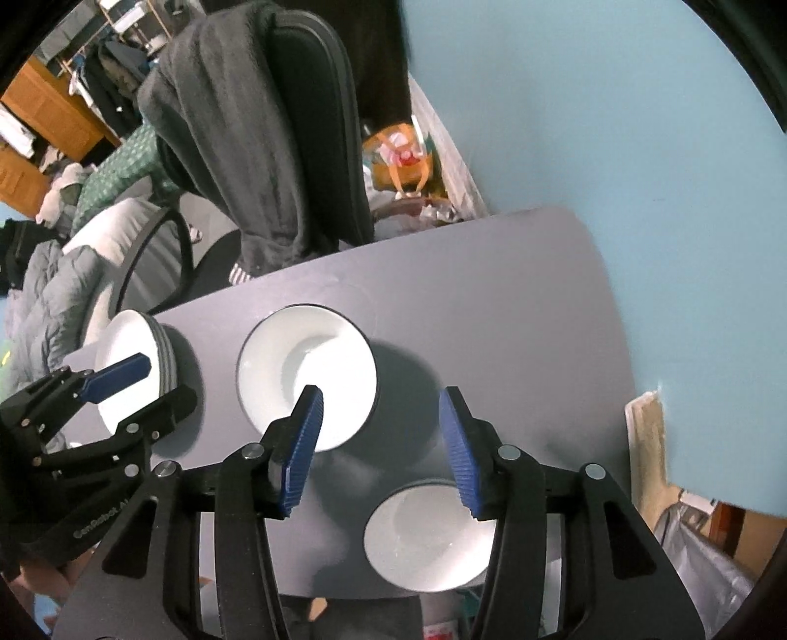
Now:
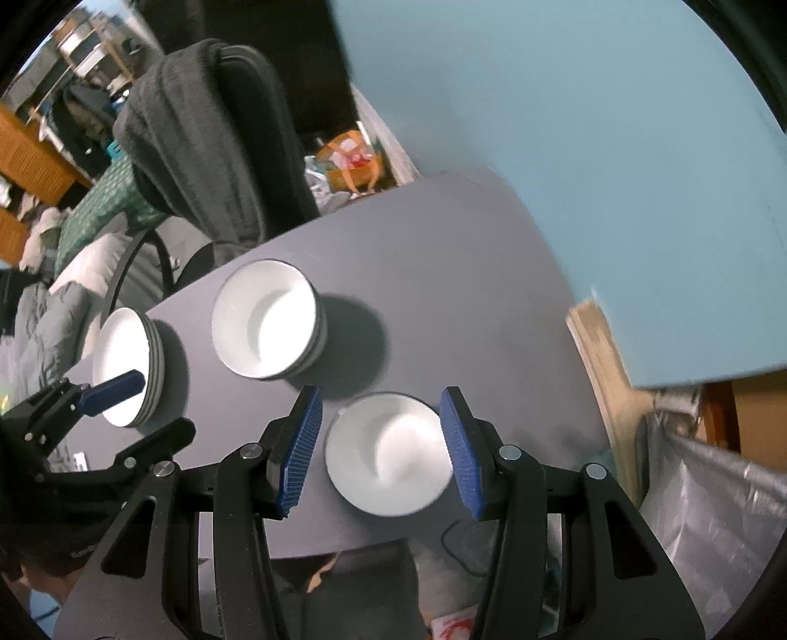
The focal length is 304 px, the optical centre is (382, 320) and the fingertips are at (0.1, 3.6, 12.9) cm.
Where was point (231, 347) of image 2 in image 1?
[260, 397]
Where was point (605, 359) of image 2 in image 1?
[653, 456]
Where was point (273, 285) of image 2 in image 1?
[316, 329]
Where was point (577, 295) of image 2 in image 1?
[640, 384]
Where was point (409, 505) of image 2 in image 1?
[438, 585]
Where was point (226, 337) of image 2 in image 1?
[255, 385]
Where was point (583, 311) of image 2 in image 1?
[646, 406]
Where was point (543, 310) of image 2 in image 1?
[604, 394]
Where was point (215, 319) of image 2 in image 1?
[242, 363]
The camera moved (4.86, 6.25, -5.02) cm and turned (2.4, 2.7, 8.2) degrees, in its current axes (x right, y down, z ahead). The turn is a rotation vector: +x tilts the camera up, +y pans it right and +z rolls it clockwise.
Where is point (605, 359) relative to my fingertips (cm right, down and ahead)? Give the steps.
Match in image 1: (653, 456)
Lens distortion: too large to triangulate
Estimated depth ≈ 24.5 cm
Right of the camera ≈ 22.7 cm
Down from the camera ≈ 3.9 cm
Offset = (right, down, depth) − fingertips = (22.7, 3.9, 24.5) − (0.1, 3.6, 12.9) = (22.6, 0.3, 11.6) cm
If I closed now, would that point be between the fingertips? no
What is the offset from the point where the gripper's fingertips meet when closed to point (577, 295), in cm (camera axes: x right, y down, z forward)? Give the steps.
Match in image 1: (640, 384)
Lens distortion: too large to triangulate
Estimated depth ≈ 28.1 cm
Right of the camera ≈ 21.3 cm
Down from the camera ≈ -2.7 cm
Offset = (right, down, depth) − fingertips = (21.3, -2.7, 28.1) − (0.1, 3.6, 12.9) = (21.2, -6.3, 15.2) cm
If I closed now, would that point be between the fingertips? no
